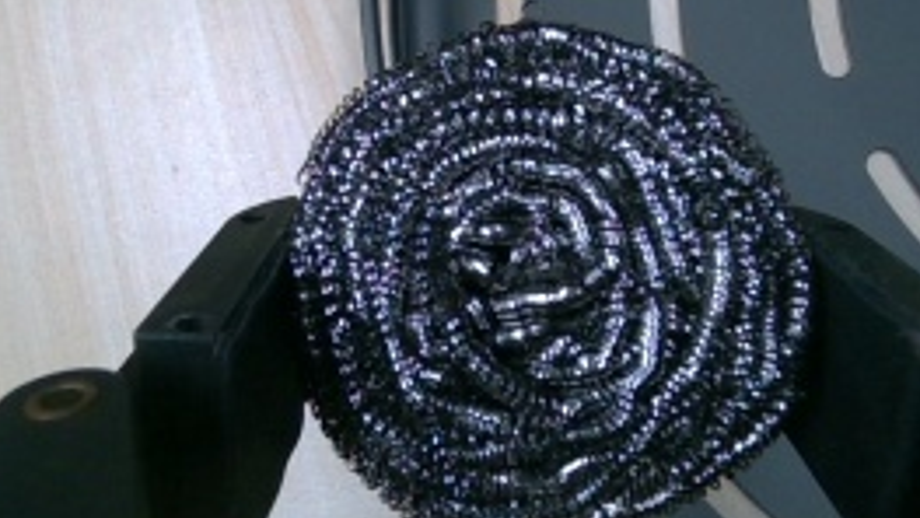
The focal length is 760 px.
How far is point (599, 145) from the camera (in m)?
0.077
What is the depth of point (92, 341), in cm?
20.6
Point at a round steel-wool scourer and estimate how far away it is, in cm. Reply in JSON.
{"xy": [554, 253], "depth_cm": 7.6}
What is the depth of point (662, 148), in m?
0.077
